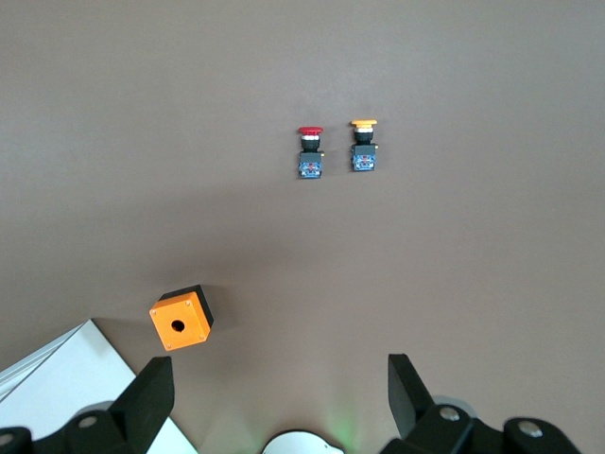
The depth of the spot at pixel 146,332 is 66cm.
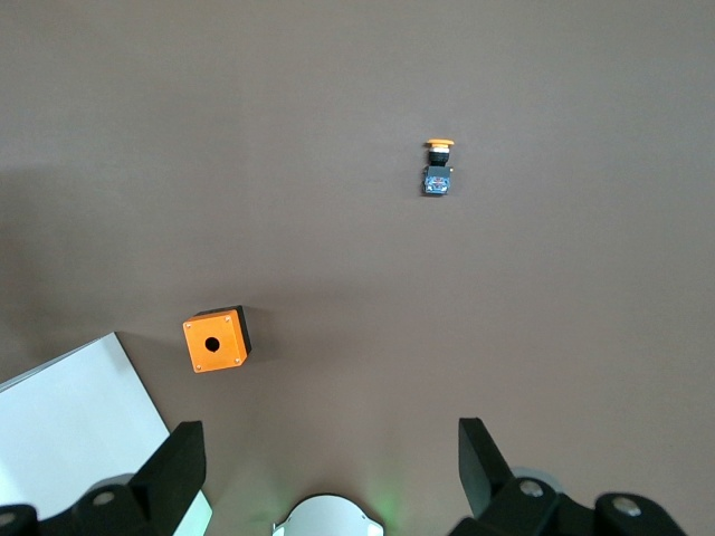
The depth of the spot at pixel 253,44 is 62cm.
